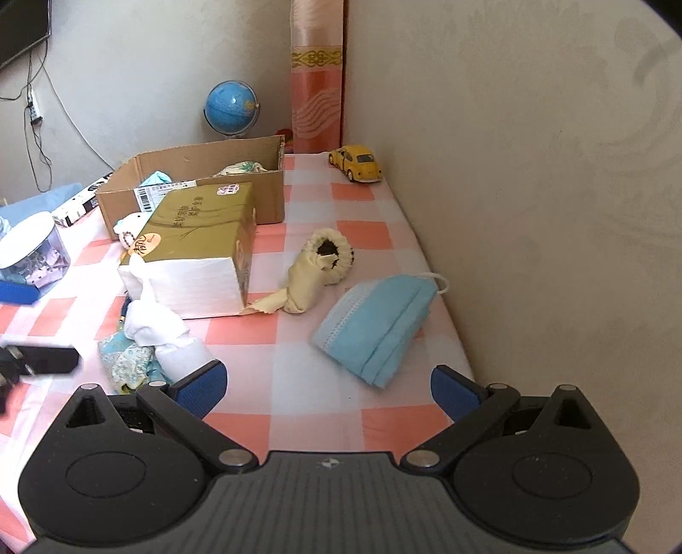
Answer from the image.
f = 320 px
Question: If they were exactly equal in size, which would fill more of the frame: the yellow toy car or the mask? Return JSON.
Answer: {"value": "the mask"}

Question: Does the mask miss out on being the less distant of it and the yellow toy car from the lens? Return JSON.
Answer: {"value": "no"}

